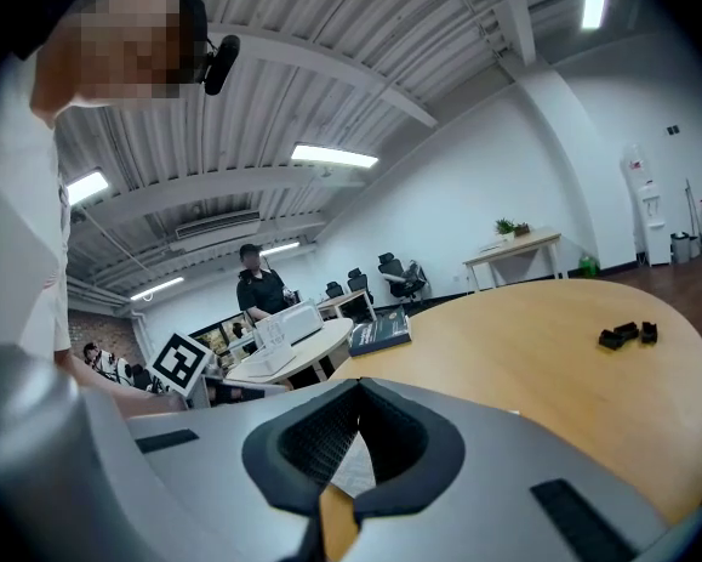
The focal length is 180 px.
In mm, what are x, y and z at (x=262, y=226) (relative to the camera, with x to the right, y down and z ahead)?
(-1964, -1217, 3811)

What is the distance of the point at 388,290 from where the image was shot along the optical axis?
398.3cm

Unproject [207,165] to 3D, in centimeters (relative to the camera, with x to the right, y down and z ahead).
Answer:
(-176.2, -142.3, 173.7)

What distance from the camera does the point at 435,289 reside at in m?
3.119

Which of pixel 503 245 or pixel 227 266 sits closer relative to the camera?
pixel 503 245

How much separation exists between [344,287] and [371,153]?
11.054 ft

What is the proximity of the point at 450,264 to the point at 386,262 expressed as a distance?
115.4 centimetres

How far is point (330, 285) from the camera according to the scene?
504.8cm

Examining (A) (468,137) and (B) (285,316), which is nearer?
(B) (285,316)

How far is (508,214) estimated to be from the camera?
191.6 centimetres

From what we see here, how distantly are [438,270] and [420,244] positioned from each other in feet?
1.814

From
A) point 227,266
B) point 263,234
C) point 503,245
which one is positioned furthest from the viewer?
point 227,266

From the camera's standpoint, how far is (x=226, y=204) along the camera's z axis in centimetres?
265.4

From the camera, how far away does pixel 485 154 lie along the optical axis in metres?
1.851

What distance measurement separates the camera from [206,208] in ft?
8.024

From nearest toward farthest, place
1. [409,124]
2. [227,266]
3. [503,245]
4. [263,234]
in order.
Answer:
[503,245]
[409,124]
[263,234]
[227,266]

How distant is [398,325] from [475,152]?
2.777 m

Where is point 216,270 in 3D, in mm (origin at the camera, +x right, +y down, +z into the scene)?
(-3504, -309, 4218)

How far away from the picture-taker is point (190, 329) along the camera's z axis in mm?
3845

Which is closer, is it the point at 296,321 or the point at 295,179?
the point at 296,321

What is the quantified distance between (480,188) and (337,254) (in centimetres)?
362.2

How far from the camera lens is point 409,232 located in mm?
3192

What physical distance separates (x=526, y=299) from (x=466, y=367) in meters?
0.408
